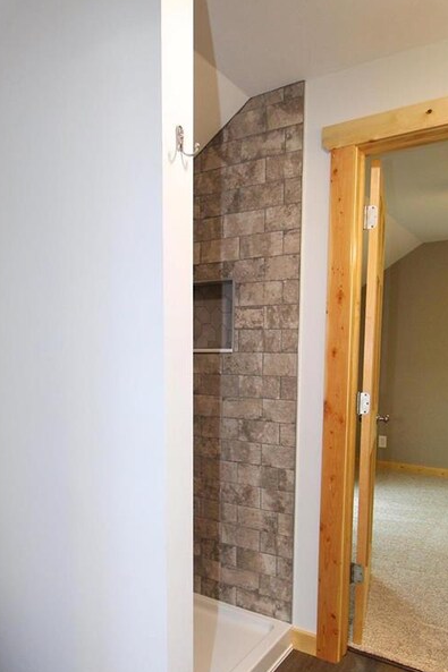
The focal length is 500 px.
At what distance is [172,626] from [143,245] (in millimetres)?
995

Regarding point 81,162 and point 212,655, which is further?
point 212,655

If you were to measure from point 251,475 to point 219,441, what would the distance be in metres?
0.23

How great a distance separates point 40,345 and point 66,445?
31 centimetres

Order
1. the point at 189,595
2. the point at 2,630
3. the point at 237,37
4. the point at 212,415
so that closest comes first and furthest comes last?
the point at 189,595 < the point at 2,630 < the point at 237,37 < the point at 212,415

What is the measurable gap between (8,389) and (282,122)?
1.55 m

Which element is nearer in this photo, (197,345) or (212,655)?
(212,655)

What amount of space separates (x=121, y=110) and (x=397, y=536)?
3346mm

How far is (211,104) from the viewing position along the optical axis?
224 cm

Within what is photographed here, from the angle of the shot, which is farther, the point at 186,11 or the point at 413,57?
the point at 413,57

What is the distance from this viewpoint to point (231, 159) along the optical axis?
238 cm

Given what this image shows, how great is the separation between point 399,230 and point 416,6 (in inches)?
128

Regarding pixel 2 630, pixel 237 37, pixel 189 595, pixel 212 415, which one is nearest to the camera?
pixel 189 595

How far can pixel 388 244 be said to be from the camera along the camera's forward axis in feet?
16.2

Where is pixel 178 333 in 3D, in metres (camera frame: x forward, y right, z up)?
(1.28, -0.12, 0.00)

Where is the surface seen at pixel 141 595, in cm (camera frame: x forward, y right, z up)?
(126, -22, -71)

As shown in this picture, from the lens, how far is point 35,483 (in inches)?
59.2

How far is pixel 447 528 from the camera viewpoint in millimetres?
3674

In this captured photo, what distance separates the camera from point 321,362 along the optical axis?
83.2 inches

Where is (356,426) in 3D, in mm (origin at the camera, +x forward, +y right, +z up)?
(2092, 558, -392)

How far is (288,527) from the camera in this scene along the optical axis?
7.06 feet

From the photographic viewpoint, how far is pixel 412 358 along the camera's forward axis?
5.53 metres

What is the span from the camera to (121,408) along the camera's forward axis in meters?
1.30
